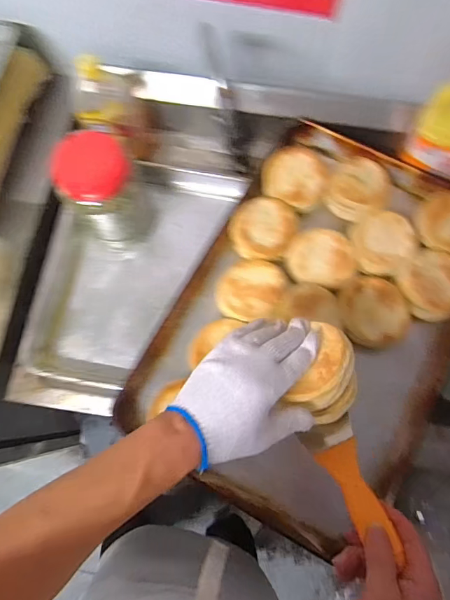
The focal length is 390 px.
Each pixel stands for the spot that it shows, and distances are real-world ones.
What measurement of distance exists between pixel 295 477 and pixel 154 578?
328mm

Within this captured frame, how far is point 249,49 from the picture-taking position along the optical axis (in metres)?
0.694

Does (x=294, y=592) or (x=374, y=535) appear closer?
(x=374, y=535)

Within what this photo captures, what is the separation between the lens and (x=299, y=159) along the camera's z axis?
2.197 ft

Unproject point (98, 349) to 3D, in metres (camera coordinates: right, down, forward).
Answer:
(-0.220, 0.085, 0.684)

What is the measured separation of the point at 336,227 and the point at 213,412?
0.434 meters

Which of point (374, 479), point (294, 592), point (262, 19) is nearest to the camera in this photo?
point (374, 479)

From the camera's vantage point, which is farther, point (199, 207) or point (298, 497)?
point (199, 207)

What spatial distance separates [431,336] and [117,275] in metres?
0.541

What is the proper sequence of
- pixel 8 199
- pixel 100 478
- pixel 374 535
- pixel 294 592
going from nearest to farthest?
pixel 100 478 → pixel 374 535 → pixel 8 199 → pixel 294 592

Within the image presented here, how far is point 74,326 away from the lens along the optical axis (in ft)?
2.289

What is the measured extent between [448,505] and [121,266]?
140.5cm

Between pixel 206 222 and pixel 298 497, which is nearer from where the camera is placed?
pixel 298 497

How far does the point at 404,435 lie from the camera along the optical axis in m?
0.574

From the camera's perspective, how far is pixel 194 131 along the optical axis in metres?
1.040

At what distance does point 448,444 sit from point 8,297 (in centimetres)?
77.2

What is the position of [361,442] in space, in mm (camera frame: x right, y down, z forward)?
(210, 219, 602)

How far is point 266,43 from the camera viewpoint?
2.218ft

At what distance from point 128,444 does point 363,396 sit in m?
0.405

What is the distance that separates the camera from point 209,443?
0.360m

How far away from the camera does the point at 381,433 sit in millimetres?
587

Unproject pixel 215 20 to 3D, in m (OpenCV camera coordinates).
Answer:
(-0.015, -0.469, 0.662)

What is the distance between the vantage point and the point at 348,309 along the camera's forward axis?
61.3 centimetres
